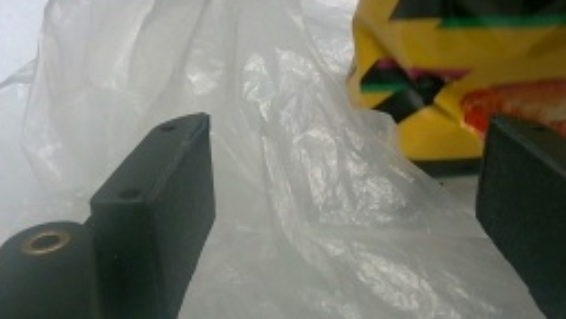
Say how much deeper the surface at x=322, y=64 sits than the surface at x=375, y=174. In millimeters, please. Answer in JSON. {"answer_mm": 38}
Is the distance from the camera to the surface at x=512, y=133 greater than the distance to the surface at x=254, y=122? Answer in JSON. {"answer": false}
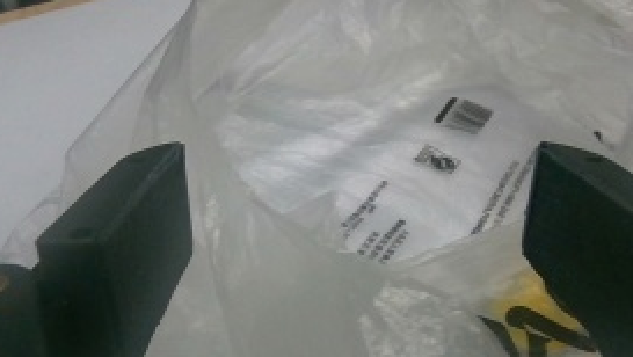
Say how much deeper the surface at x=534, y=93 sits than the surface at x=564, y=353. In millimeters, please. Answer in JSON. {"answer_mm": 104}
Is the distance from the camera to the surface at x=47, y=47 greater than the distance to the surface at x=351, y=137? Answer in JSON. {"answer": true}
